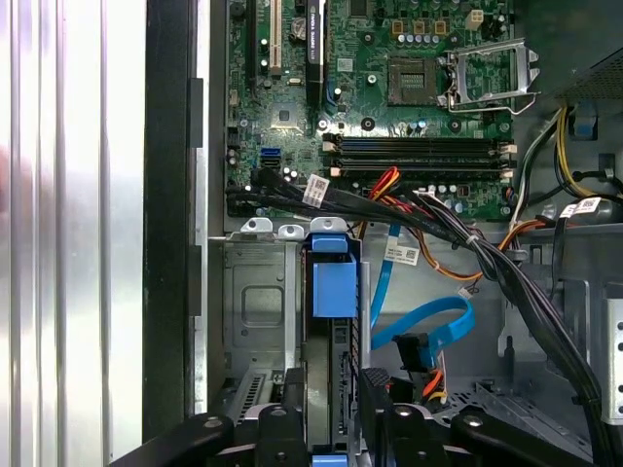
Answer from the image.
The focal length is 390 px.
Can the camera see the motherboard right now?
yep
